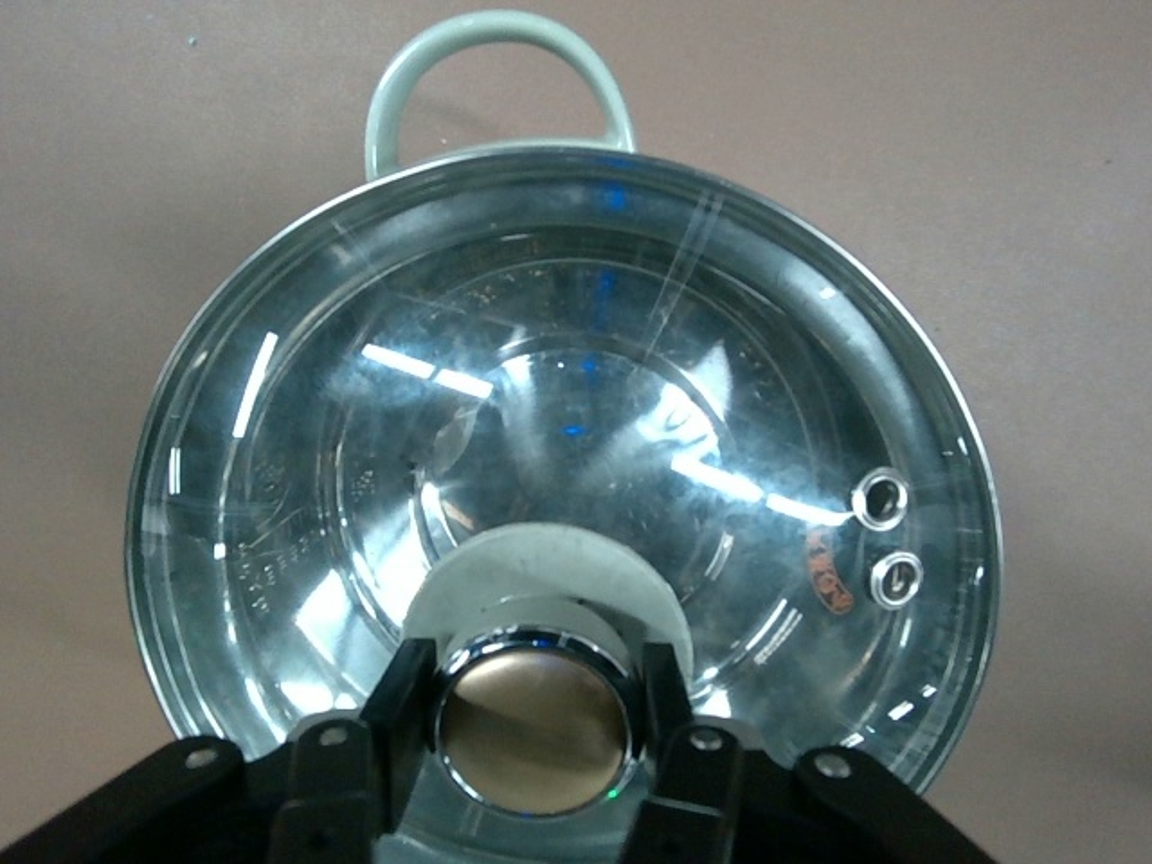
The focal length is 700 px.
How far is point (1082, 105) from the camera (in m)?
0.279
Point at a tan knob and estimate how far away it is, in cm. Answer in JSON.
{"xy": [531, 720], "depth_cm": 13.4}
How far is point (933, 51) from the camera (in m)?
0.277
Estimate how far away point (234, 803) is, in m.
0.105
